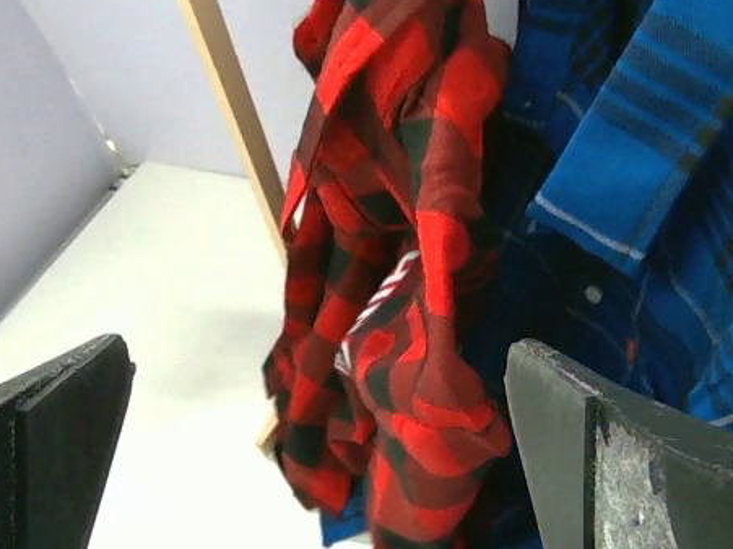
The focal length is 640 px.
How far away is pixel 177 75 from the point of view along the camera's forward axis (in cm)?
85.2

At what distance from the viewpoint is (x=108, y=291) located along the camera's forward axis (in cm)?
85.7

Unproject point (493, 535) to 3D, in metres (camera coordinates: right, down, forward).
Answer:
(0.091, 0.188, 0.463)

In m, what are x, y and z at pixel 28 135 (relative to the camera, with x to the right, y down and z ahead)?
(-0.483, -0.198, 0.888)

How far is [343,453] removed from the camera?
1.802 ft

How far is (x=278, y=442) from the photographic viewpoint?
0.639 meters

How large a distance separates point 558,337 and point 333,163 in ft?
0.676

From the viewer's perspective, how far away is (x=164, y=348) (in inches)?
30.60

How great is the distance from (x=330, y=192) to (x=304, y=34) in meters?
0.105

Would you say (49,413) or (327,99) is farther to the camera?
(327,99)

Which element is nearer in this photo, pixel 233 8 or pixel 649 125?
pixel 649 125

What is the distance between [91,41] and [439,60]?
0.775 m

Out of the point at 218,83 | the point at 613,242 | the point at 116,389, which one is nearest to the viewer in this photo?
the point at 116,389

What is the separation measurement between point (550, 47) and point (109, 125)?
0.874m

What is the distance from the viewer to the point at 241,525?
24.53 inches

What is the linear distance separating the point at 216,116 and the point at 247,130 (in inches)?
17.20

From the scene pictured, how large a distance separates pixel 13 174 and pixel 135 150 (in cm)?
20.5

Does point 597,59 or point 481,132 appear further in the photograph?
point 597,59

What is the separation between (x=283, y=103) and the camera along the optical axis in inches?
32.24

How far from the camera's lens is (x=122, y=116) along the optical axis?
971mm

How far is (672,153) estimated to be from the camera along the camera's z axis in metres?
0.204

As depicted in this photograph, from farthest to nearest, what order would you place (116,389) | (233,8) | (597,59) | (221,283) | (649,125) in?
1. (221,283)
2. (233,8)
3. (597,59)
4. (649,125)
5. (116,389)

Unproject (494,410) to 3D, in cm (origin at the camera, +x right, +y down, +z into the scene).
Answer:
(5.1, 5.4, 25.5)
